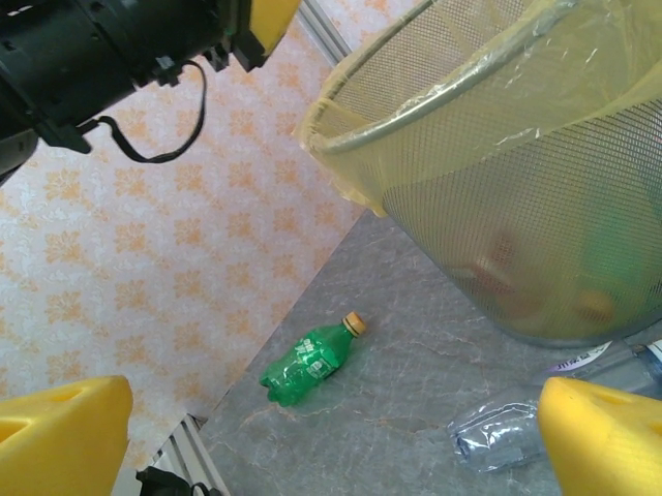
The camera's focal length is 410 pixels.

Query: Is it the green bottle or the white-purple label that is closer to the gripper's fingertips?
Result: The white-purple label.
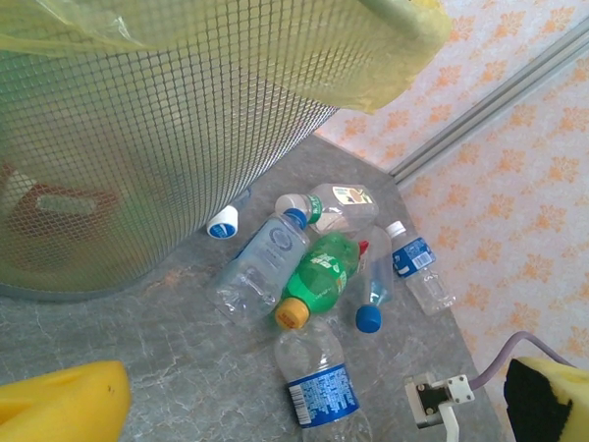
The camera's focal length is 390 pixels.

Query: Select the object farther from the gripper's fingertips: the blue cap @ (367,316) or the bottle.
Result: The blue cap.
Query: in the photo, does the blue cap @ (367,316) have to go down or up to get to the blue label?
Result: Down.
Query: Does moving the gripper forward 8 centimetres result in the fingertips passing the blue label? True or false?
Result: False.
